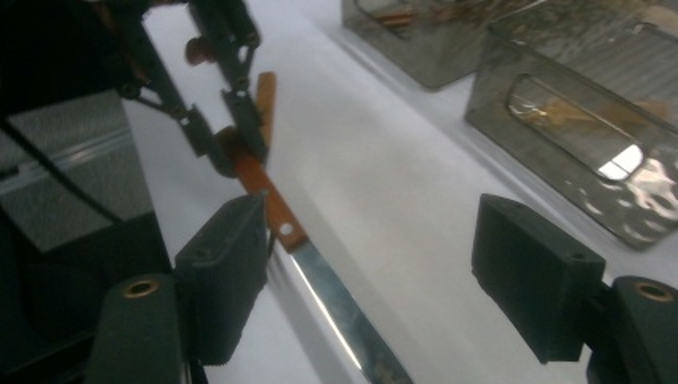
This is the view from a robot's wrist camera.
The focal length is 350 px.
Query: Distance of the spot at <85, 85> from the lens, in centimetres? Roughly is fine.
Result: 119
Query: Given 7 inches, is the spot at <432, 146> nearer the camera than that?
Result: no
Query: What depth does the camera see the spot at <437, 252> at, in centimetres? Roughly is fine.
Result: 21
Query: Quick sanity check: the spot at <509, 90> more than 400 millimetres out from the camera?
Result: no
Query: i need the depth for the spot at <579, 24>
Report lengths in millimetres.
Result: 286
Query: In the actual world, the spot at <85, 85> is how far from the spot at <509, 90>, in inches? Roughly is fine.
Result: 56
